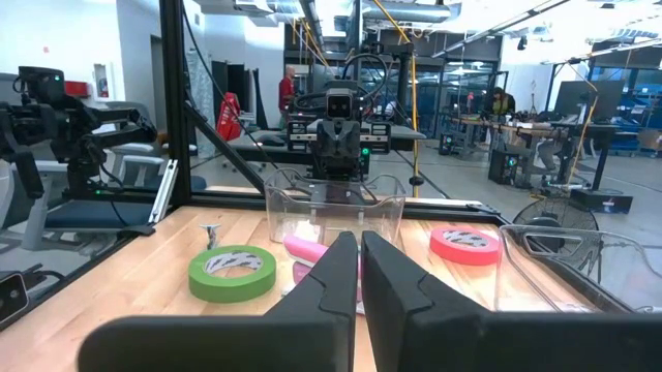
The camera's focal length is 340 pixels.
Which one is less deep in the scene, the spot at (474, 126) or the spot at (91, 211)?
spot at (91, 211)
Tell me the distance between the spot at (474, 126) and the spot at (126, 86). Answer in metres.
5.87
How far from the camera would you say the spot at (511, 71) is in metres?
5.50
